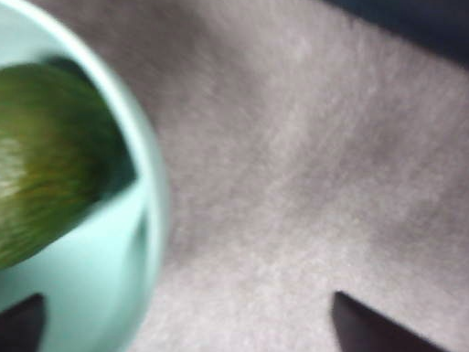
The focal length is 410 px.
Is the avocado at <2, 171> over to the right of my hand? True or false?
False.
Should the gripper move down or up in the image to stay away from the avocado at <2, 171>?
down
